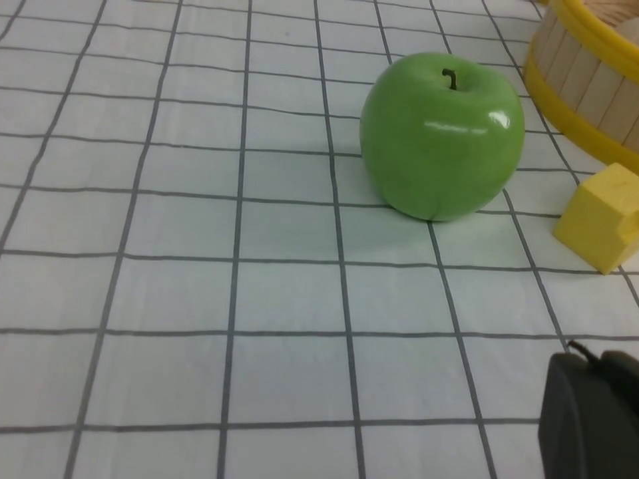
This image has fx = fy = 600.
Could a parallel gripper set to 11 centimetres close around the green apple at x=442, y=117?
Yes
